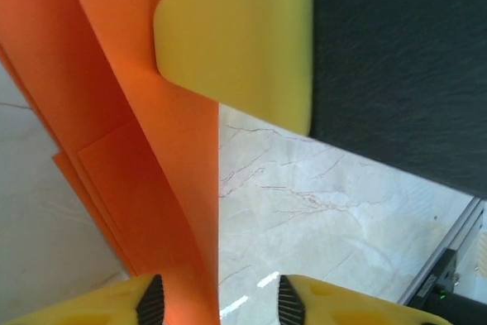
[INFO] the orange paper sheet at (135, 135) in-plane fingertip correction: left by 0.9 inches; up by 1.6 inches
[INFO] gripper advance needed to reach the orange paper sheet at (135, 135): 0.7 inches
